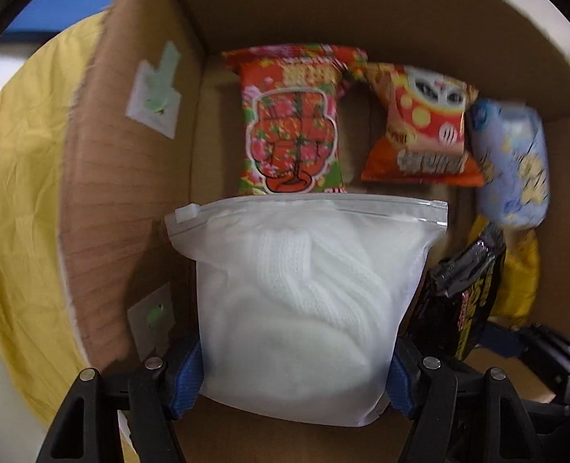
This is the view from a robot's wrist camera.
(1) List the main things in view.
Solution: A cardboard box, a white zip bag, several colourful small packs, a black pack, a yellow cloth-like sheet and a dark gripper are in view.
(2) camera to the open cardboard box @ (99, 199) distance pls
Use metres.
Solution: 0.070 metres
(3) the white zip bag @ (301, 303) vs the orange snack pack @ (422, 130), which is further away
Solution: the orange snack pack
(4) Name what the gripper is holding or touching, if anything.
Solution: The white zip bag
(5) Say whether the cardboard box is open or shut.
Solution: The cardboard box is open.
